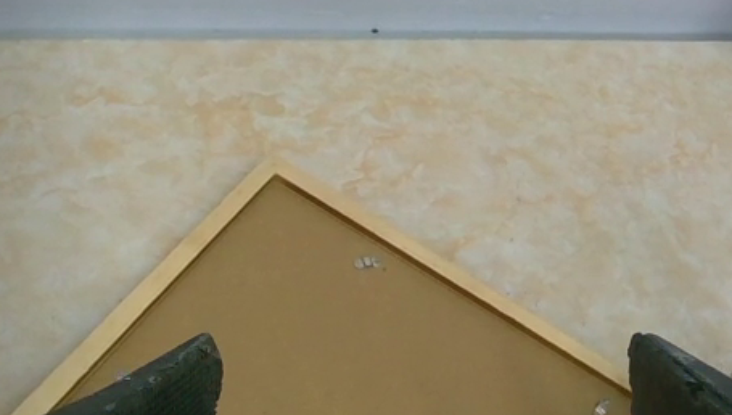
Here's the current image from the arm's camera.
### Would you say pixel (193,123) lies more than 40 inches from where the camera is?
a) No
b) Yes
a

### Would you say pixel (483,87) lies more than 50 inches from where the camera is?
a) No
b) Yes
a

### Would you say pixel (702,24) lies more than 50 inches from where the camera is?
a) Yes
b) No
b

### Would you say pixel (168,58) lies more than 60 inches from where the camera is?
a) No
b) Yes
a

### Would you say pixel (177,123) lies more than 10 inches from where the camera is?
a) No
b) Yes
b

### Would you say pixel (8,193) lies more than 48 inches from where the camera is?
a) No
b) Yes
a

